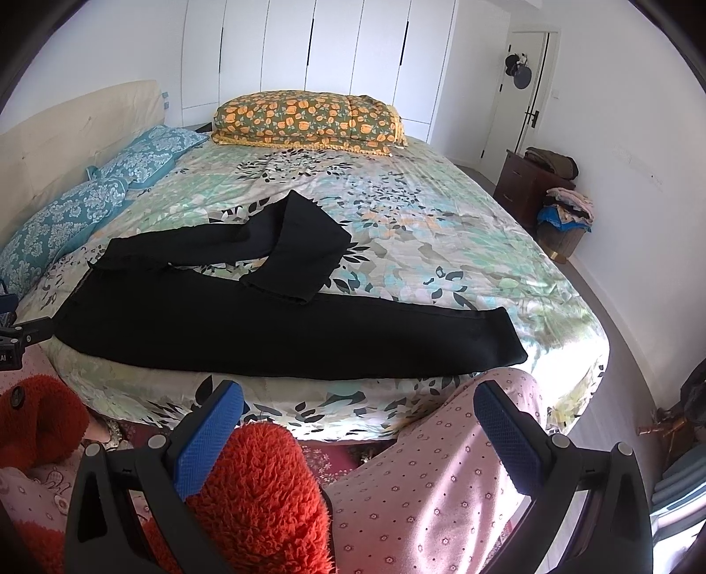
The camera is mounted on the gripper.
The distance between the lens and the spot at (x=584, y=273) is 152.9 cm.
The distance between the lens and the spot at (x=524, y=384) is 28.0 cm.
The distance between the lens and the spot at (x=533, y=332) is 45.3 cm.
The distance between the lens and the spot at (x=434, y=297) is 50.3 cm.
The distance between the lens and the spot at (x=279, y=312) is 41.9 cm.
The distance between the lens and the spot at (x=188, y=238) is 55.7 cm.
